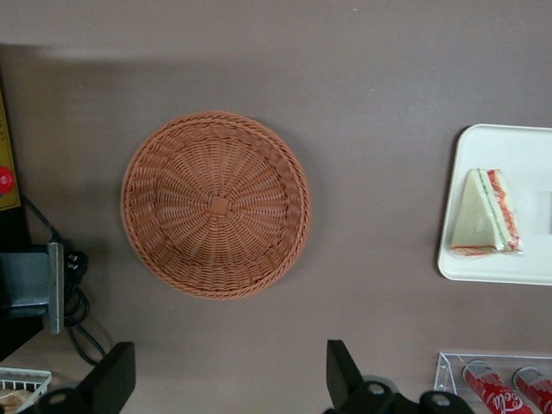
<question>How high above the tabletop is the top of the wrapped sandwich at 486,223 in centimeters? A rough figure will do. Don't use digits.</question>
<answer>ten centimetres</answer>
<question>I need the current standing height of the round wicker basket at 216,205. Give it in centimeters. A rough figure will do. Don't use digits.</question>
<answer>six centimetres</answer>
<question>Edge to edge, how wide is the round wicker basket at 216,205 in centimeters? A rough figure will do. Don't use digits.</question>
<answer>twenty-nine centimetres</answer>
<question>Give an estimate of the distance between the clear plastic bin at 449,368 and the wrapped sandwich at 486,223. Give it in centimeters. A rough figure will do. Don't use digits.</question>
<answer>thirty centimetres</answer>
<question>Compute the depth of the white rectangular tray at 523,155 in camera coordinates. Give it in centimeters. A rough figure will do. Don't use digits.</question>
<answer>fifty-five centimetres</answer>
